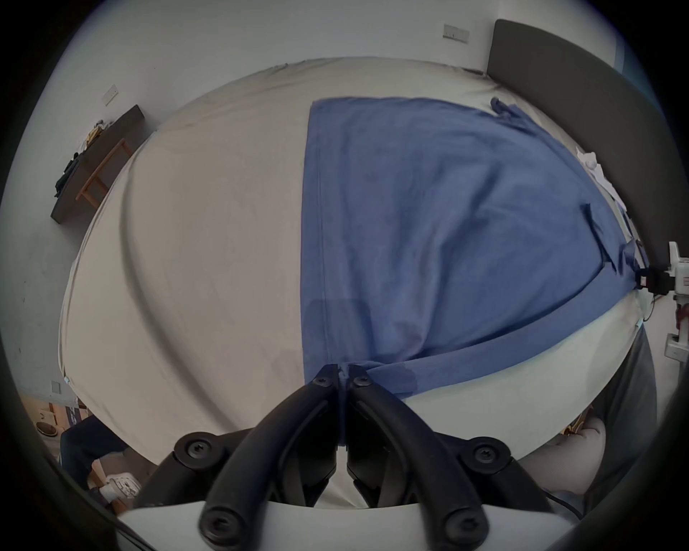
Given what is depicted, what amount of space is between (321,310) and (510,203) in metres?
0.243

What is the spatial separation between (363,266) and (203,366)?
0.172 meters

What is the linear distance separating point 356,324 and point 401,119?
0.323 metres

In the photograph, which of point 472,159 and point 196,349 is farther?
point 472,159

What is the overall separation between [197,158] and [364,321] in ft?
1.384

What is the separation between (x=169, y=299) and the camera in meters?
0.174

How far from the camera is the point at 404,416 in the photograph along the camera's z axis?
0.060m

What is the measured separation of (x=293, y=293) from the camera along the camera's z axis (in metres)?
0.166

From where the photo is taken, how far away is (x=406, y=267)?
0.165 m

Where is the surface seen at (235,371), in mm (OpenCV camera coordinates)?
(-91, 80, 144)

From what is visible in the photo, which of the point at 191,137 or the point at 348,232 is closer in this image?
the point at 348,232

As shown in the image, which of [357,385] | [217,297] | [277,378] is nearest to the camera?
[357,385]

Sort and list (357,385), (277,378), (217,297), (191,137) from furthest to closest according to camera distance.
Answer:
(191,137), (217,297), (277,378), (357,385)

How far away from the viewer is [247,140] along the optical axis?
280 mm

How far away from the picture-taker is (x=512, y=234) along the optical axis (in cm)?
16.7

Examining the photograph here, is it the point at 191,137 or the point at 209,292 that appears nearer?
the point at 209,292

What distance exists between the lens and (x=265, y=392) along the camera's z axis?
0.136 metres

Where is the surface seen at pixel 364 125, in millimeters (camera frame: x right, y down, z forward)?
(30, -233, 258)

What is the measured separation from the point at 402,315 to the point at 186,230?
270mm

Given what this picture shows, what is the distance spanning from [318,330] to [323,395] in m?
0.073

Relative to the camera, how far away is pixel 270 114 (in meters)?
0.321

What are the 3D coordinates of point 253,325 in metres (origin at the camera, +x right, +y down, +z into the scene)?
(-0.077, 0.041, 0.158)

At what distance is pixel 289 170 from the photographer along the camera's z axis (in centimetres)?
22.9
